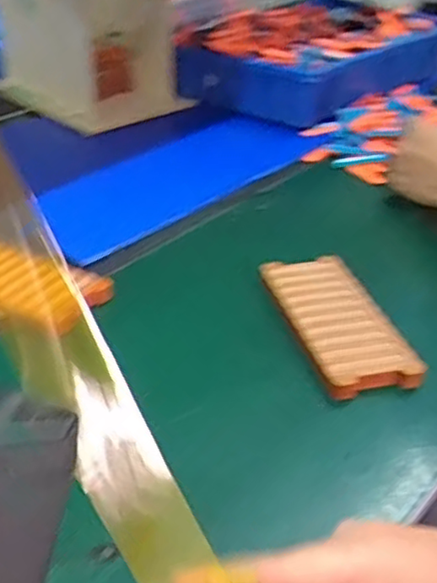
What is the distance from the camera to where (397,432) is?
447mm

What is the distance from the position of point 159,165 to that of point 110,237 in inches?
5.92

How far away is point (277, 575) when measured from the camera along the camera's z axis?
231 mm

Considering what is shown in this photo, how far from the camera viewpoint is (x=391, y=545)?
240mm

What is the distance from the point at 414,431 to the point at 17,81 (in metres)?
0.883

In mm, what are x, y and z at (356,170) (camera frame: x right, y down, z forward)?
(174, -149, 851)

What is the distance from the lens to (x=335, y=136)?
913 millimetres

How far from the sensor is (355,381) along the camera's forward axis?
0.475 meters

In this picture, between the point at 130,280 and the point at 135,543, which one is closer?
the point at 135,543

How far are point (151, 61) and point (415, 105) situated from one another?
40.7cm

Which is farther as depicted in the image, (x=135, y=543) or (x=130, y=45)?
(x=130, y=45)

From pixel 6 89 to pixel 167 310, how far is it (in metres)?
0.659

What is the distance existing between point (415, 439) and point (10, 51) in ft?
2.991

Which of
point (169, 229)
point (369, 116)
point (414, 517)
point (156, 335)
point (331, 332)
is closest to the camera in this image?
point (414, 517)

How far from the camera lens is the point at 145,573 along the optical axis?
0.236 metres

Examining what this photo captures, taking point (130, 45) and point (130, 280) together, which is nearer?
point (130, 280)

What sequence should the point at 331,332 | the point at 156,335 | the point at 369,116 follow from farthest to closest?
the point at 369,116, the point at 156,335, the point at 331,332

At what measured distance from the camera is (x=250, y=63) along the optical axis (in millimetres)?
968

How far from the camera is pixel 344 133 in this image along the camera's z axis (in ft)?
3.042

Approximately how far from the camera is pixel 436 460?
1.410 ft

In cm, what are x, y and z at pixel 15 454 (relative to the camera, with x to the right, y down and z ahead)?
(-4.6, 3.7, 14.3)

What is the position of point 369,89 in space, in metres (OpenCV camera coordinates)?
(0.234, -0.308, 1.059)

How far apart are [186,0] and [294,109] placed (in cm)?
59.0
